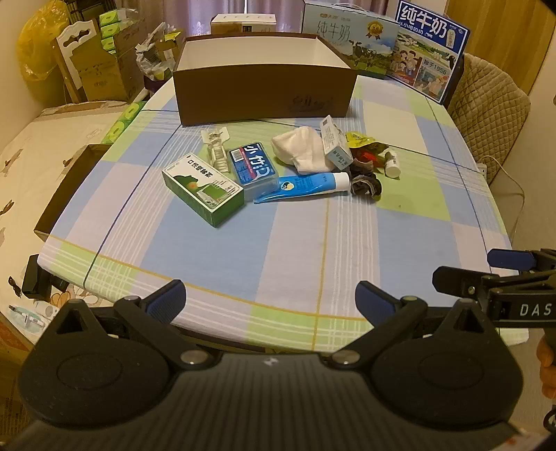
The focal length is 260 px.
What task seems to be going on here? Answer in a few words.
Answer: Sorting items into a bin
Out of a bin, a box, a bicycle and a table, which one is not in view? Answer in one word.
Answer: Bicycle
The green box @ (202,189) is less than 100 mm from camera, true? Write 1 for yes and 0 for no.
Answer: 0
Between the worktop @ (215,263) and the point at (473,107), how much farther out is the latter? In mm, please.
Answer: 342 mm
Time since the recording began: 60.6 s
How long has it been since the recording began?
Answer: It has been 60.6 seconds since the recording began.
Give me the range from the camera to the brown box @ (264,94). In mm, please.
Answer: 435 mm
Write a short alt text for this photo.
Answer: A black gripper reaches over a pastel-patterned table with assorted small items and an open brown bin on it.
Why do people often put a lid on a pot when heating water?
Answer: A lid keeps the heat in, so the water boils sooner.
